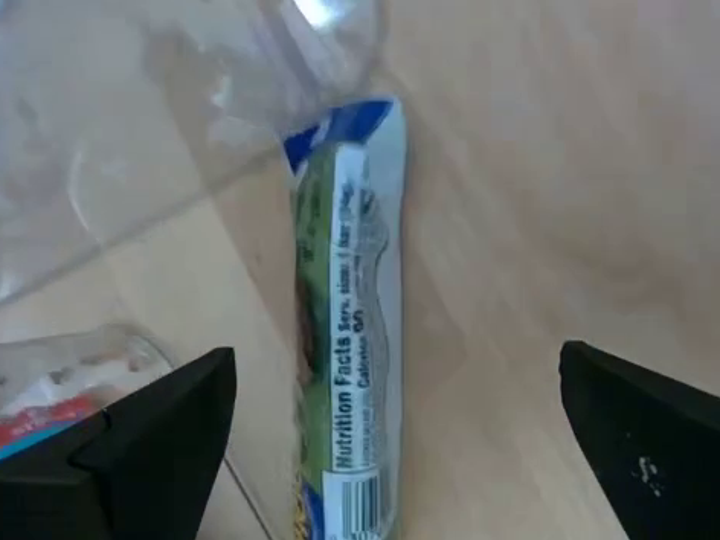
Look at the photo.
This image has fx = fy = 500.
Q1. How far away does the silvery-white bar near (345, 316) sit from the point where this was shot?
1: 2.1 in
2: 4.2 in
A1. 2

Q2. What distance separates point (418, 386) from the camera?
1: 8.9 in
2: 5.4 in
A2. 2

Q3. Compare point (186, 22) with point (700, 173): which one is closer to the camera?
1: point (700, 173)
2: point (186, 22)
A3. 1

